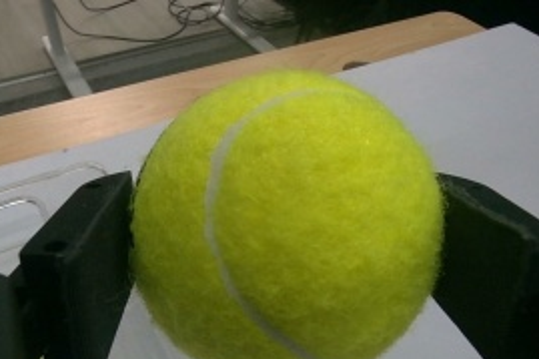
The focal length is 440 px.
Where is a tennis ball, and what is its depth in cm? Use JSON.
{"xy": [287, 201], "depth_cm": 7.9}
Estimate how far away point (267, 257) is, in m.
0.080
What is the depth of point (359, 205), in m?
0.081
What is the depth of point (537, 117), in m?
0.439
